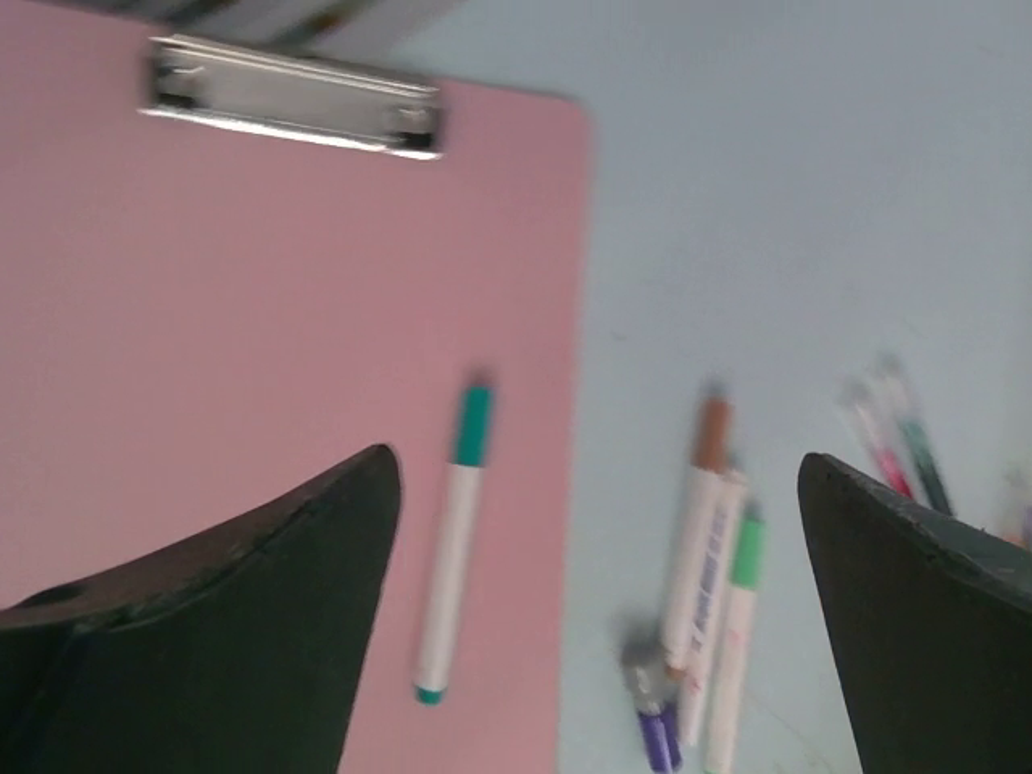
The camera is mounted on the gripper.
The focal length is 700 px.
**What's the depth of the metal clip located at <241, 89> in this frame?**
24 centimeters

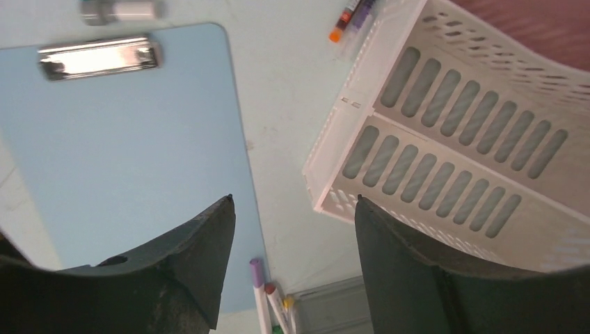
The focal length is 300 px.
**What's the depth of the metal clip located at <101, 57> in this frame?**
26 centimeters

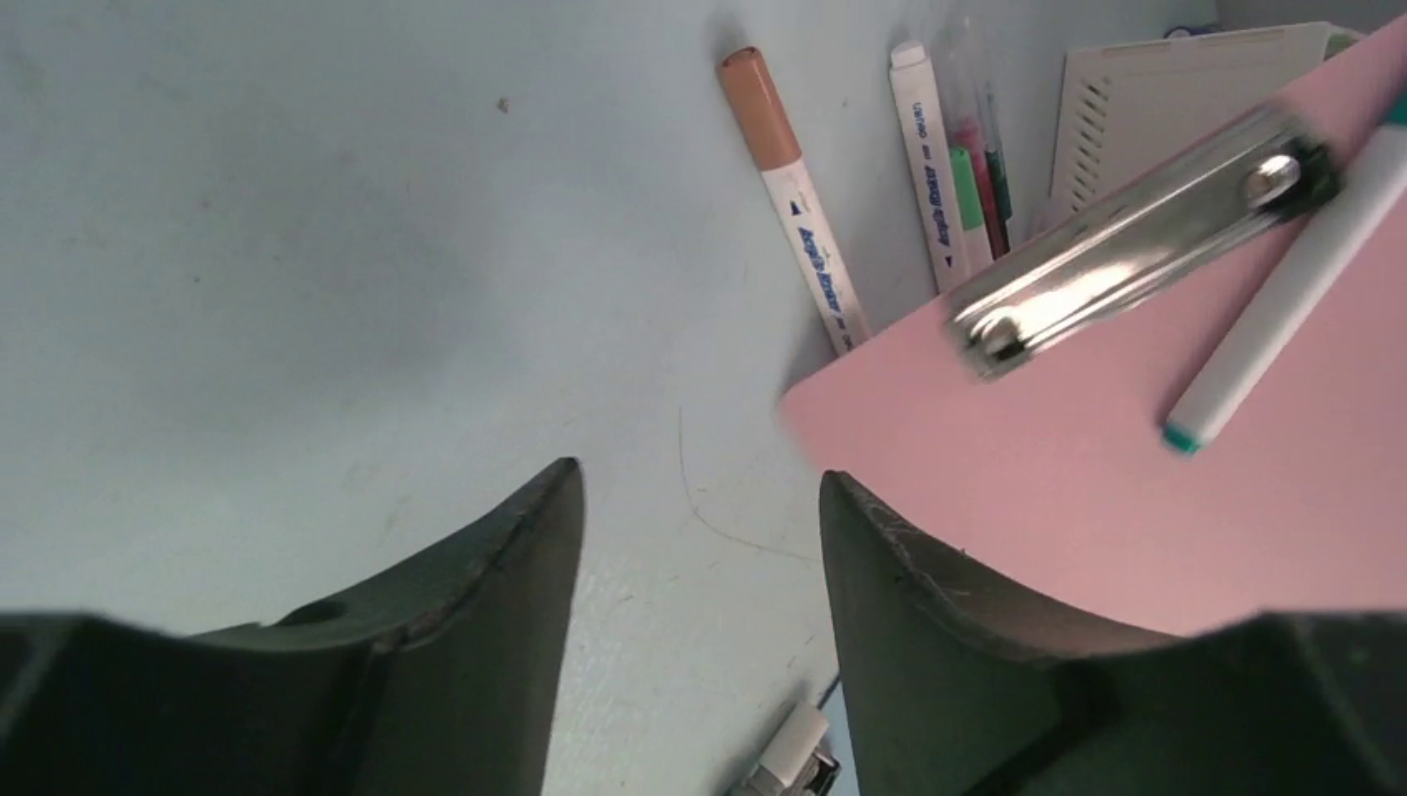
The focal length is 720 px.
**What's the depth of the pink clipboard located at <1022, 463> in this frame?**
21 centimeters

